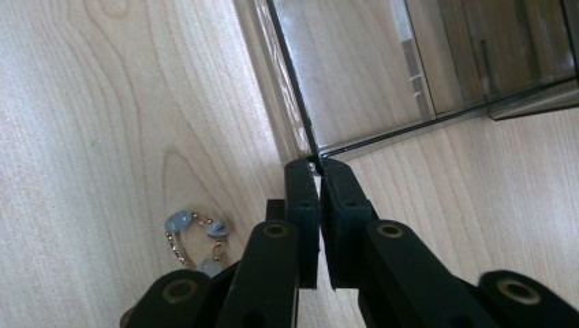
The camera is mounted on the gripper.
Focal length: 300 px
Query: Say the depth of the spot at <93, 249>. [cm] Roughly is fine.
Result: The spot at <93, 249> sits about 11 centimetres away.
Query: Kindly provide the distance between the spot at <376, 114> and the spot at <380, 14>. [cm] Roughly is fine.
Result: approx 4 centimetres
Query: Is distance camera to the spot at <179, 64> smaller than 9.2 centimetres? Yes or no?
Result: No.
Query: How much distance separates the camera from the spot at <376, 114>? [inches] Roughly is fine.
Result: Its depth is about 5 inches.
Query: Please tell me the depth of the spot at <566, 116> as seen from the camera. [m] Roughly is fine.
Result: About 0.15 metres from the camera.
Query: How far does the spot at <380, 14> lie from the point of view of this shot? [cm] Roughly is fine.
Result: Its depth is about 13 centimetres.
